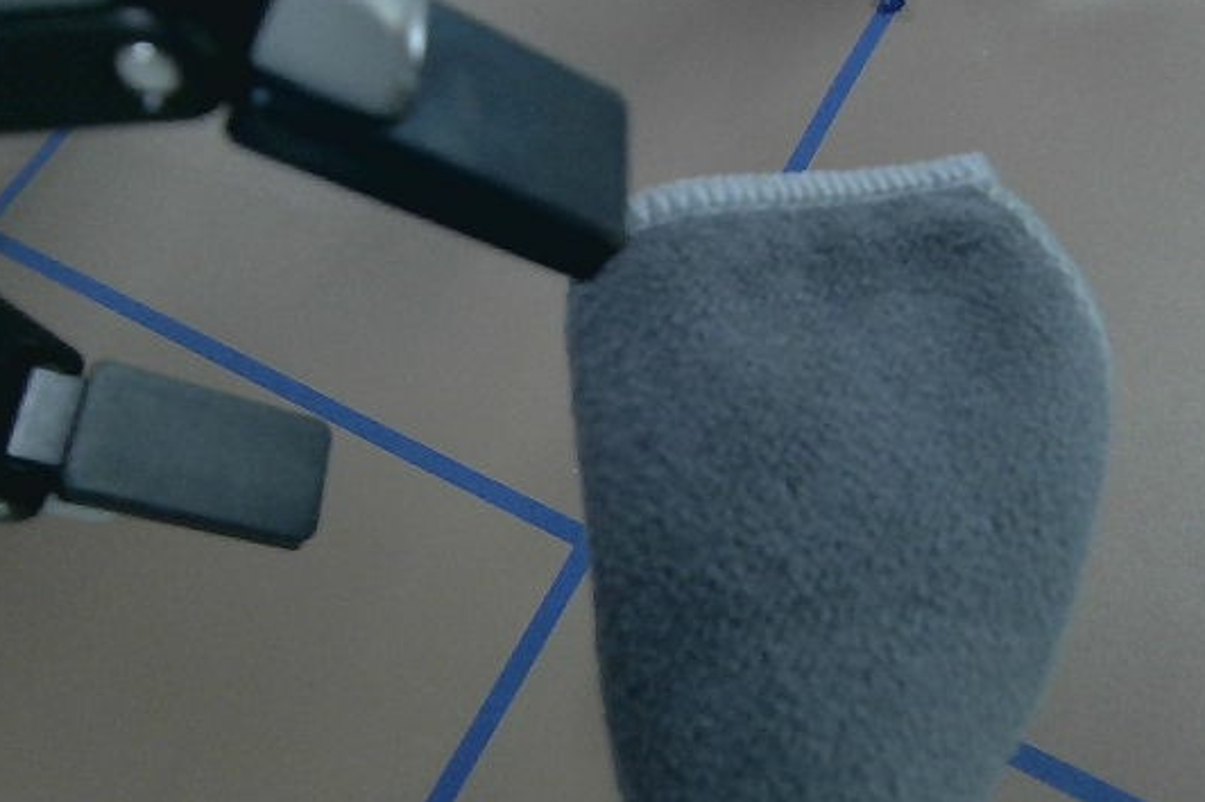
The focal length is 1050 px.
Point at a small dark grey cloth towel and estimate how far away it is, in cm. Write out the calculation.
Pixel: (843, 370)
Opposite edges: (593, 543), (1079, 571)
Span in pixels = sqrt((1079 - 593)^2 + (571 - 543)^2) = 487 px
Real span: about 7.9 cm
Distance = focal length * real span / span in pixels = 1050 * 7.9 / 487 = 17.0 cm
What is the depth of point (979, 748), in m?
0.16
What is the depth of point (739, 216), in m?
0.17
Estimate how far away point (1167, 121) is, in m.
0.49
